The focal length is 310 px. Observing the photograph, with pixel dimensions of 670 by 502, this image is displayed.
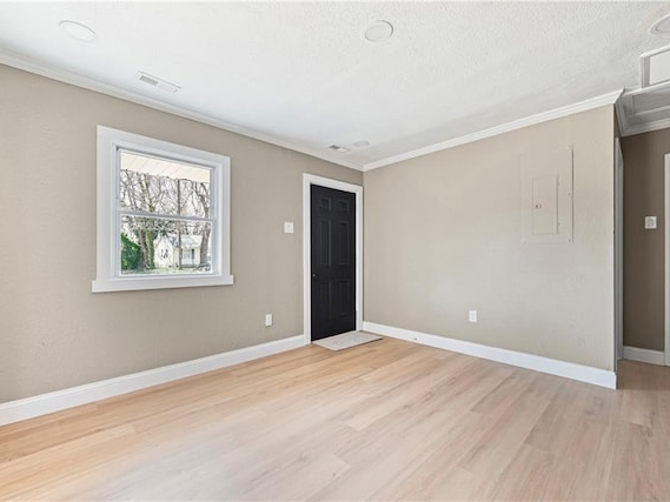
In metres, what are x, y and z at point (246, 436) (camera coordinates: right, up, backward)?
(-0.57, -1.19, -1.94)

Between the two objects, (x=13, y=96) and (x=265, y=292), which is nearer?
(x=13, y=96)

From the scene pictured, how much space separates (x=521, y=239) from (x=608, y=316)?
0.96 m

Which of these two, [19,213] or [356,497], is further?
[19,213]

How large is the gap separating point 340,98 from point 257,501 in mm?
2864

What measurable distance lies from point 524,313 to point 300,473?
2.73 meters

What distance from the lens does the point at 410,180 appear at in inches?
166

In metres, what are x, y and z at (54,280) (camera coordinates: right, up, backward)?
(-2.07, -0.22, -2.17)

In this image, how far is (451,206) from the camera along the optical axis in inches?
150

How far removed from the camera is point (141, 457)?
171cm

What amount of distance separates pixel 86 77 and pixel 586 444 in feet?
14.0

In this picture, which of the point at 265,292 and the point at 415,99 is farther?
the point at 265,292

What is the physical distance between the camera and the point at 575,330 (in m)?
2.93

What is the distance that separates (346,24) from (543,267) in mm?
2821

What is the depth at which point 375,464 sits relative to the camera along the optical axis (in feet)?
5.59

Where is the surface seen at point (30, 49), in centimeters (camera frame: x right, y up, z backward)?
(-204, 134, -195)

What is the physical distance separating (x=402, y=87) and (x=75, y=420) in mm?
3506

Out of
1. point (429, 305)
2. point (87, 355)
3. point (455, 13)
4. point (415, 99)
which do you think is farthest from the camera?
point (429, 305)

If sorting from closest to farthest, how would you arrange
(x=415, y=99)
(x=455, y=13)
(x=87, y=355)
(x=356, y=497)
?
(x=356, y=497), (x=455, y=13), (x=87, y=355), (x=415, y=99)

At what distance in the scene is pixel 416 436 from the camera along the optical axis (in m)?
1.98

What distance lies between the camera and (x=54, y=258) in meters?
2.18

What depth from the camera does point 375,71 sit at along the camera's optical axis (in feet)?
7.55

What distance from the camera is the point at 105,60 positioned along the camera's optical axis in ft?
6.80
